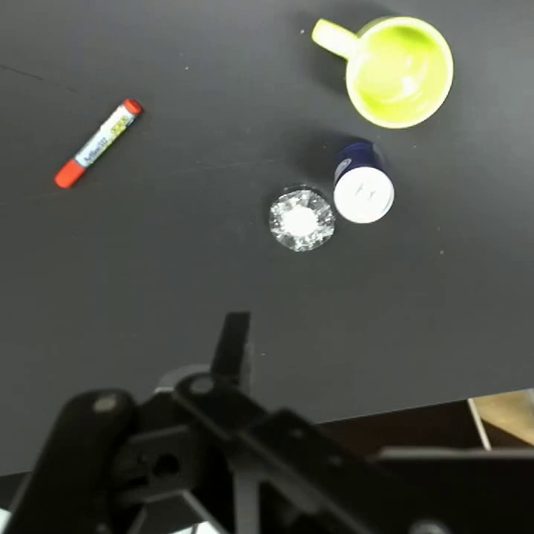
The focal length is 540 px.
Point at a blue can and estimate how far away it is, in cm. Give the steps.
Pixel: (365, 193)
Edges: (334, 182), (391, 182)
Apparent size = 391 - 334 = 57 px
Real size ≈ 5.0 cm
Distance = focal length × real size / apparent size = 540 × 5.0 / 57 = 47.4 cm
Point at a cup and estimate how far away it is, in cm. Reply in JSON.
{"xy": [397, 54], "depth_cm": 50.8}
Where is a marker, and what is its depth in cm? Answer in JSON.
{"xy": [127, 112], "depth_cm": 55.1}
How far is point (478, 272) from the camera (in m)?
0.63
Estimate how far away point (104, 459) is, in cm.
9.2
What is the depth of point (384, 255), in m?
0.63
